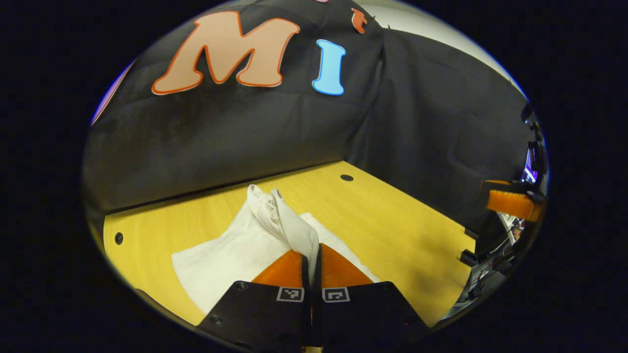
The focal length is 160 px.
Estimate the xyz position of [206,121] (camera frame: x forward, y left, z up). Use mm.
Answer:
(273, 242, 151)

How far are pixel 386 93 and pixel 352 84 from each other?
0.777 ft

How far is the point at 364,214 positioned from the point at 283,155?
0.315 meters

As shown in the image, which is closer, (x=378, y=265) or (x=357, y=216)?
(x=378, y=265)

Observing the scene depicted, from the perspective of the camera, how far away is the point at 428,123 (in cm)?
50.3

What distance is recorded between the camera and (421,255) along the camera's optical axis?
10.15 inches

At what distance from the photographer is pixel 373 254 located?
275mm

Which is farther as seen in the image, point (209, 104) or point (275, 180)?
point (275, 180)

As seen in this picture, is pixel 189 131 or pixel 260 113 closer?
pixel 189 131

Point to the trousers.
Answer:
(235,250)

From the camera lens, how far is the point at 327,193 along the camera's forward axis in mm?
504

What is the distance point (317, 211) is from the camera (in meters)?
0.417

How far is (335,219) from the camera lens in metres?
0.391

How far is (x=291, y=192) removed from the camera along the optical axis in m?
0.484

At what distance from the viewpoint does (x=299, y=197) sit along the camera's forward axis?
0.467 m

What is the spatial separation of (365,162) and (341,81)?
17.93 inches

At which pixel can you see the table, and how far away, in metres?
[403,230], 0.353 metres

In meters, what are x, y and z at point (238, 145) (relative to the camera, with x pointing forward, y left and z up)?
(0.366, 0.195, 0.101)

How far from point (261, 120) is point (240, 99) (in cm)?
9.0
